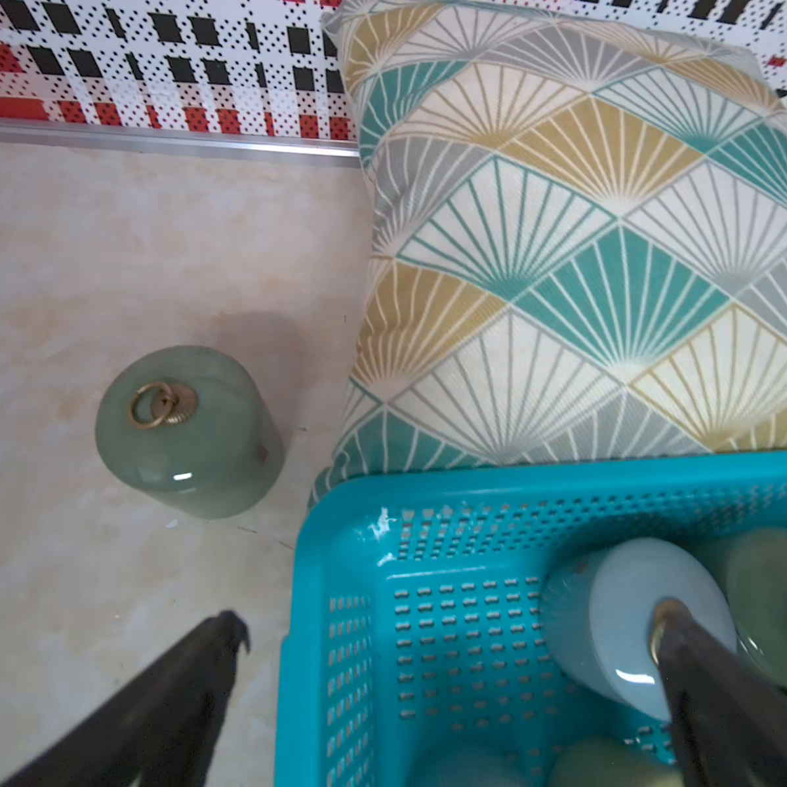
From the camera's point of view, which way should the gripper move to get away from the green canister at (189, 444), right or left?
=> right
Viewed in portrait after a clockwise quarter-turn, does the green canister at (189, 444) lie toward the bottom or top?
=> top
